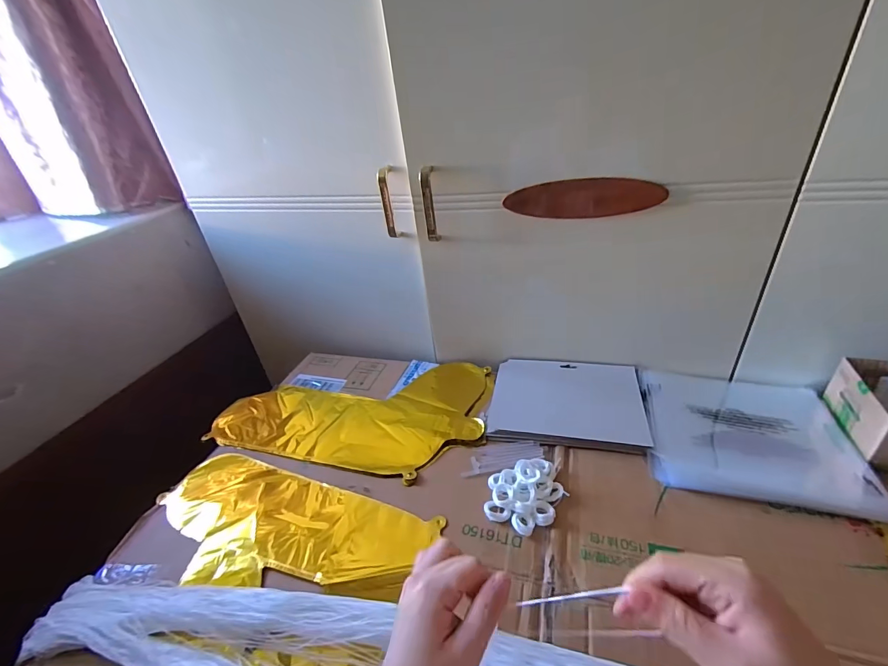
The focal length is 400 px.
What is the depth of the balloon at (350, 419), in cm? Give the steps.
Edges: (206, 437), (490, 397)
Physical size ≈ 44.7 cm
Size in the image = √((490 - 206)² + (437 - 397)²) = 287 px
Distance = focal length × physical size / size in the image = 400 × 44.7 / 287 = 62.3 cm
